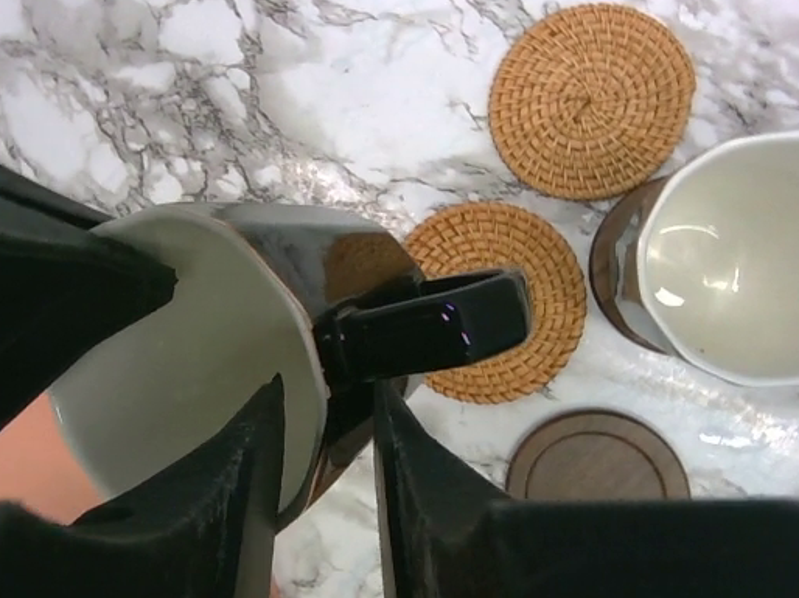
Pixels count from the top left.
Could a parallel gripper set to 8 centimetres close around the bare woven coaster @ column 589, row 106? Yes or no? No
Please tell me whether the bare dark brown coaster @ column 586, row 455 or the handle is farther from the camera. bare dark brown coaster
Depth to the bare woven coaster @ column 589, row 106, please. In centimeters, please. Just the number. 30.8
